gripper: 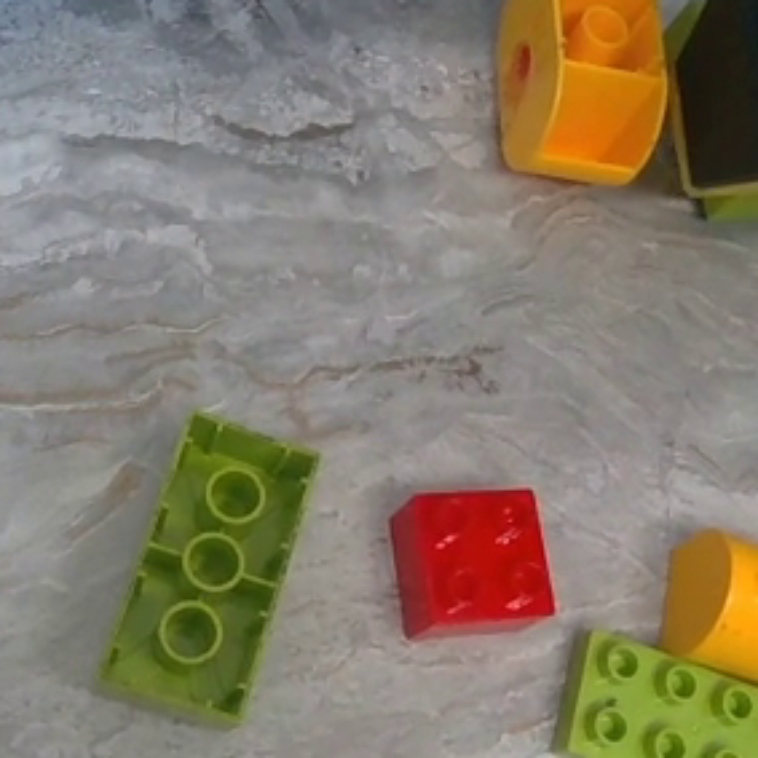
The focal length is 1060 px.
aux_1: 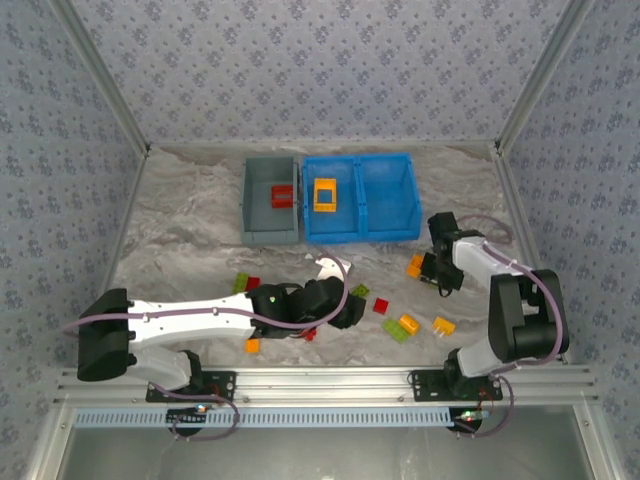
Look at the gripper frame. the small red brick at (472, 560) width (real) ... 3.6cm
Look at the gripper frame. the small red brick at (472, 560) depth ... 24.7cm
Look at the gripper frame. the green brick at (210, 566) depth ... 23.2cm
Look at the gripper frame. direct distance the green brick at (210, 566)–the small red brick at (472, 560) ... 6.1cm
